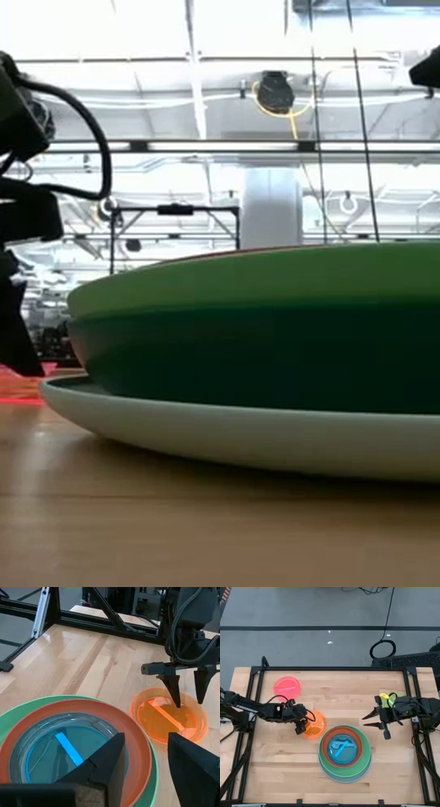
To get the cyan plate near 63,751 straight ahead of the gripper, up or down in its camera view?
Down.
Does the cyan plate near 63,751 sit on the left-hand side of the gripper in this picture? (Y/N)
Y.
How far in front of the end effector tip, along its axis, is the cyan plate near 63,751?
16.4 centimetres.
